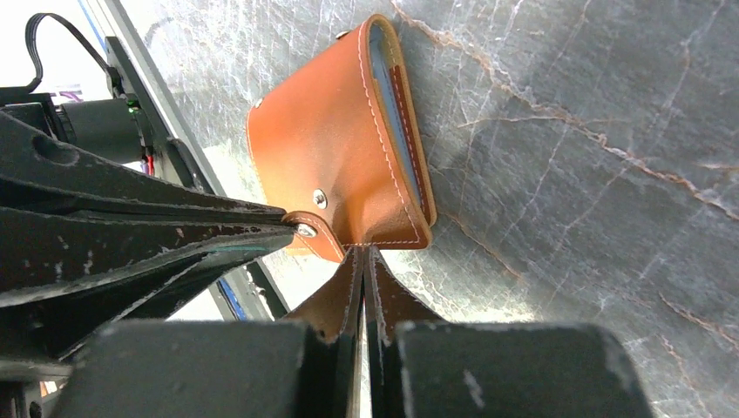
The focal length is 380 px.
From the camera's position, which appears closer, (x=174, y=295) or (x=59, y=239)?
(x=59, y=239)

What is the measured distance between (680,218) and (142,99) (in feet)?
1.342

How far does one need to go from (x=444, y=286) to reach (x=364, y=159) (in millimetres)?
58

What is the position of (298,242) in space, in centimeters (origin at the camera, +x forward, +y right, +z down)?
(17.8, -3.3, 1.5)

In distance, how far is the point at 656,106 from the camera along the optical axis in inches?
3.20

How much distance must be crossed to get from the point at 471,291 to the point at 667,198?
0.222 ft

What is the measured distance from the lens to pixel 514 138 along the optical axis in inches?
4.21

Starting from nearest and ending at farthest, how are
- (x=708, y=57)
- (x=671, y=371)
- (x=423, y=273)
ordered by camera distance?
(x=708, y=57)
(x=671, y=371)
(x=423, y=273)

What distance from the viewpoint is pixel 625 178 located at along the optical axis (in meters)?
0.090

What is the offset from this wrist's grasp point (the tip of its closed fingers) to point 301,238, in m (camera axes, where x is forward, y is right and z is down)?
(0.010, -0.027, -0.005)

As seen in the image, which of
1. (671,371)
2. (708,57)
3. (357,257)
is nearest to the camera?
(708,57)

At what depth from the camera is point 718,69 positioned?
0.239ft

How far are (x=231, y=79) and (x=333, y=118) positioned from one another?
0.123 meters

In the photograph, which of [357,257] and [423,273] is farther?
[423,273]

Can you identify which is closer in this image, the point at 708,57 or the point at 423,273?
the point at 708,57

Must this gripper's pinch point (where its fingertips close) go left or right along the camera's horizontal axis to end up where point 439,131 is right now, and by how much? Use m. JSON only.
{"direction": "right", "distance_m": 0.025}

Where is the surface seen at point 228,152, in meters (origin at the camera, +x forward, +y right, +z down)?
(0.262, -0.097, -0.040)

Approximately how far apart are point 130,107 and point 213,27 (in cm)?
18.8

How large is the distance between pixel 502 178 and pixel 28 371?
139 mm

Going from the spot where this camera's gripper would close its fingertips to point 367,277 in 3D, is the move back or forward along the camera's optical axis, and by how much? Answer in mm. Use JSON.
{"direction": "back", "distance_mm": 39}

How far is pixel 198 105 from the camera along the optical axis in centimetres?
27.8

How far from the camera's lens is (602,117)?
0.089m

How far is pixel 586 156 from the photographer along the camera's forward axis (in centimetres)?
9.4

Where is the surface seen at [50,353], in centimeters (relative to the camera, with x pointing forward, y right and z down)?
(9.9, -8.4, 3.8)

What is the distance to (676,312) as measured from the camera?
9.0 centimetres

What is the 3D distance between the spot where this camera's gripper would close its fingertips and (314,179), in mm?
37

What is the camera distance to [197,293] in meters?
0.138
